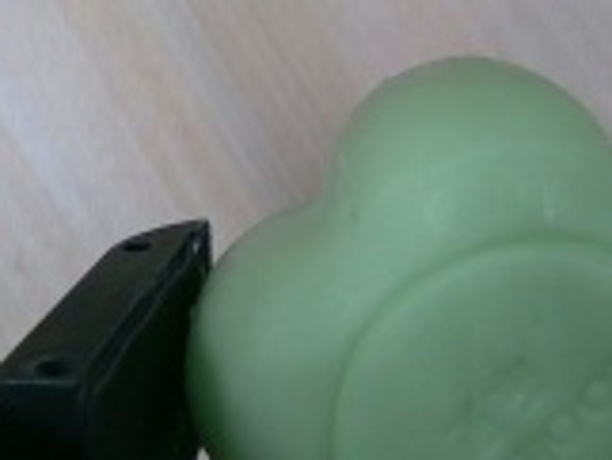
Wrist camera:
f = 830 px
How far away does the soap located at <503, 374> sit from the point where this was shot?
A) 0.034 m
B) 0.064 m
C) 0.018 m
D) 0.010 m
B
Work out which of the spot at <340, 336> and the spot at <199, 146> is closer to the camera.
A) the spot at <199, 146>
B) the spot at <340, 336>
B
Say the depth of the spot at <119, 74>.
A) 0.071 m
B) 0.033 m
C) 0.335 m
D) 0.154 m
D
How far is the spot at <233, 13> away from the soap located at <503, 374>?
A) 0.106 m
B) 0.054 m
A
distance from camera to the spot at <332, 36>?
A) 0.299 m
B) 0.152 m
B
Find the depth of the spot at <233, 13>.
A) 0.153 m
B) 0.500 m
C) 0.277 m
A
